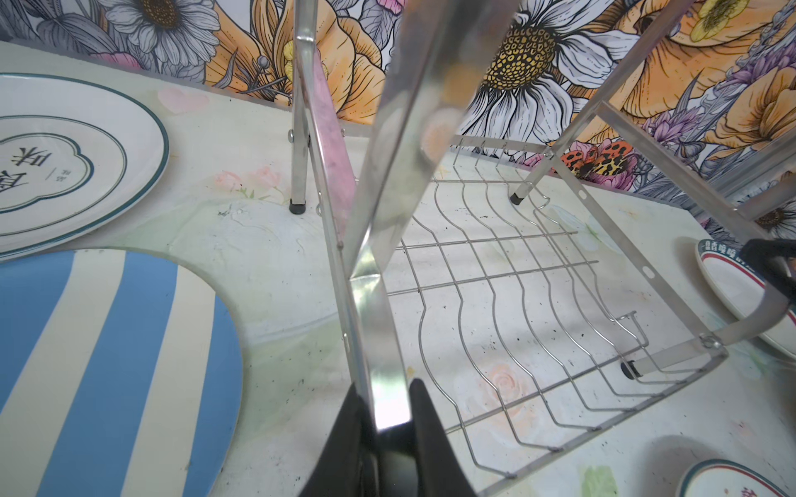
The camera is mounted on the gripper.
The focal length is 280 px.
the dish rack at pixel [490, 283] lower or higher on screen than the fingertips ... Higher.
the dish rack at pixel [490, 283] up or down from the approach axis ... Down.
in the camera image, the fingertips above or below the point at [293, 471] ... Above.
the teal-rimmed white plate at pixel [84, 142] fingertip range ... 34.0cm.
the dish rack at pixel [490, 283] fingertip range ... 22.9cm.
